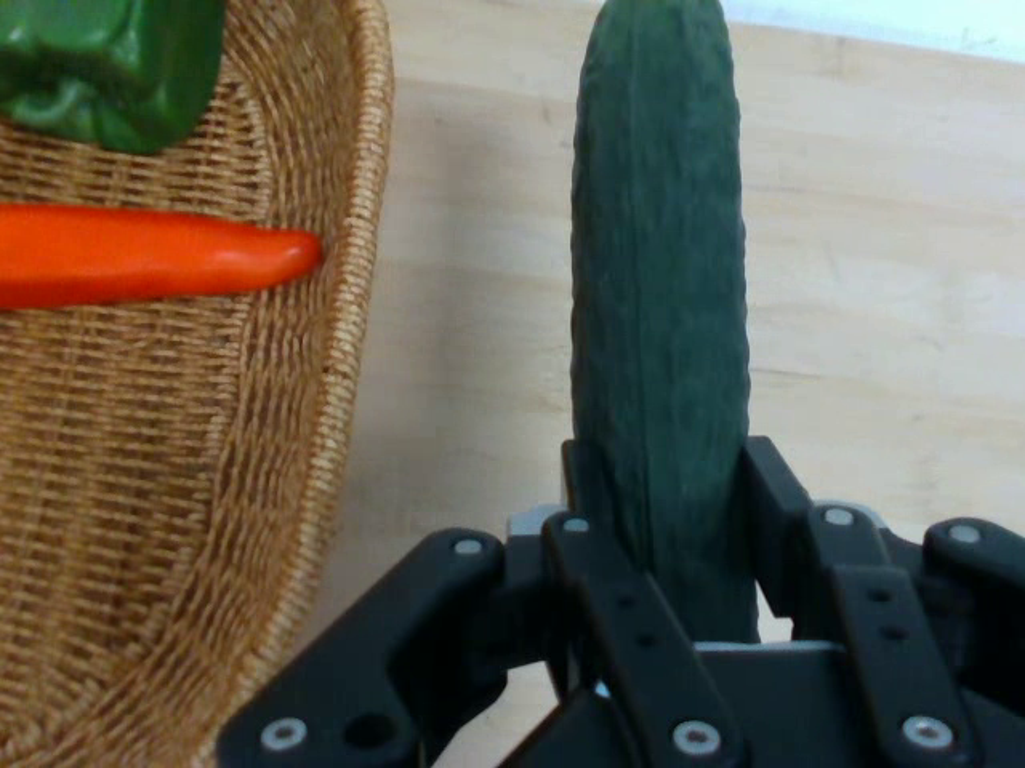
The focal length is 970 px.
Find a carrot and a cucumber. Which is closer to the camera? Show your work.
Carrot: pixel (154, 255), depth ≈ 30.9 cm
Cucumber: pixel (662, 304), depth ≈ 18.0 cm
Compare the depths: 18.0 < 30.9
Closer to the camera: cucumber
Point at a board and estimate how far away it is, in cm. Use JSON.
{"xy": [867, 271], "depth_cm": 35.9}
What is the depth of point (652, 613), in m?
0.12
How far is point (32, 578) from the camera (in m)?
0.30
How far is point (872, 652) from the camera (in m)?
0.11
